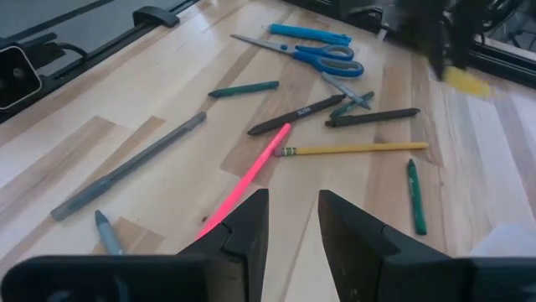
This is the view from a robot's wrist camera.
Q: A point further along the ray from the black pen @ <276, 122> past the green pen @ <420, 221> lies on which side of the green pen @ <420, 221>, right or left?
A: right
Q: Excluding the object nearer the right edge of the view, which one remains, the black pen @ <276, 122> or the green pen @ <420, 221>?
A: the black pen
